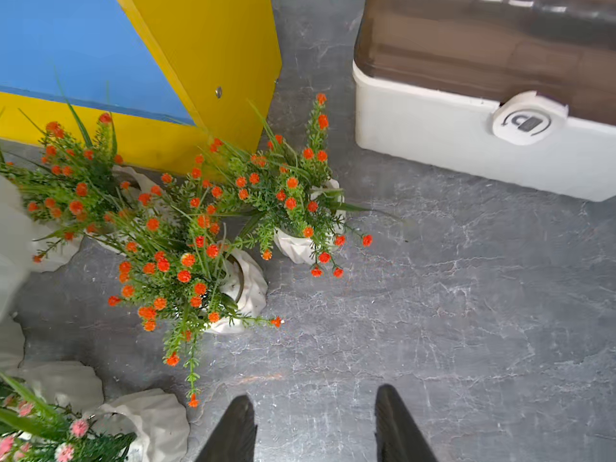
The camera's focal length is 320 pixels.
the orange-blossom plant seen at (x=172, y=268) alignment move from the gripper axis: 104 mm to the left, 41 mm down
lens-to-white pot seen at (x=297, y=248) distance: 341 mm
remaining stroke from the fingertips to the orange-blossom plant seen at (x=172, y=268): 145 mm
